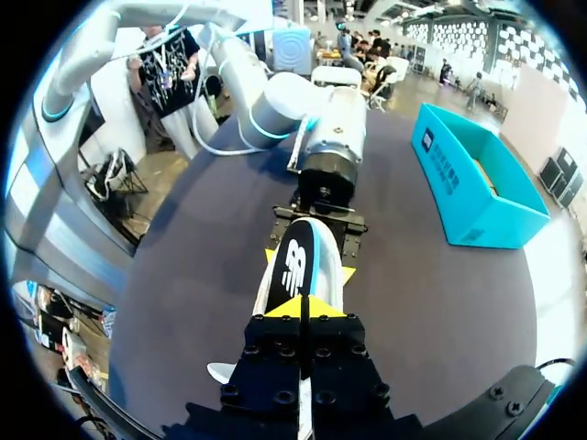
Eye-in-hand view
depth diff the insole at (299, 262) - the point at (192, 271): -4.9 inches.
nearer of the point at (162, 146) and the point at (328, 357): The point at (328, 357).
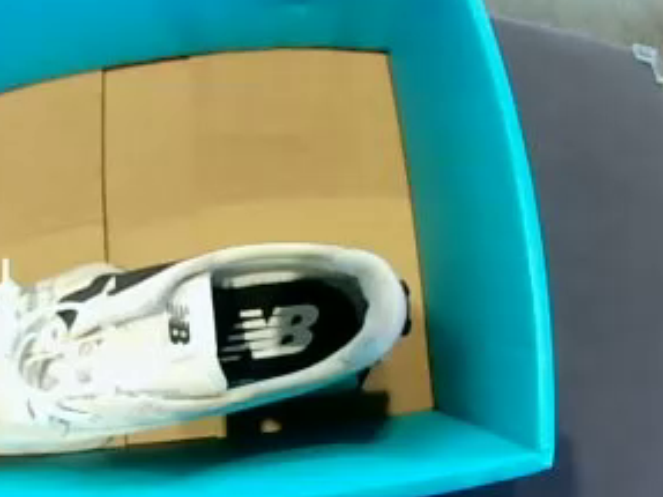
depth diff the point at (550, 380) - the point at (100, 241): -4.5 inches.
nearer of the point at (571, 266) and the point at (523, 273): The point at (523, 273).
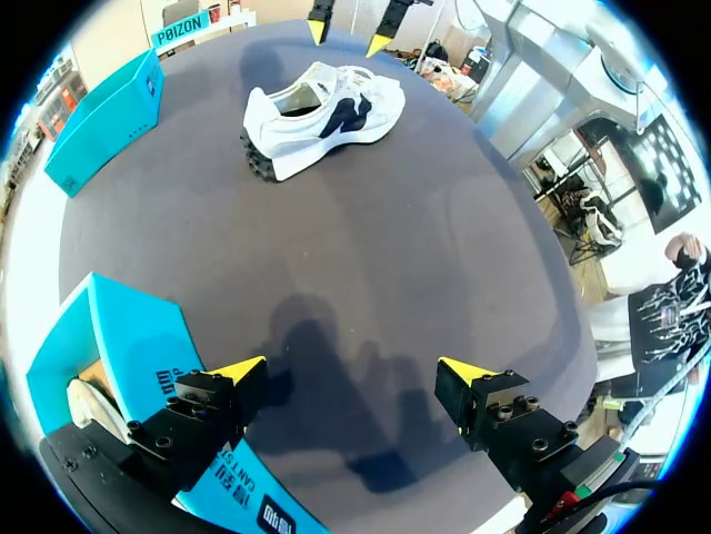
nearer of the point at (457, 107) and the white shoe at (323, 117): The white shoe at (323, 117).
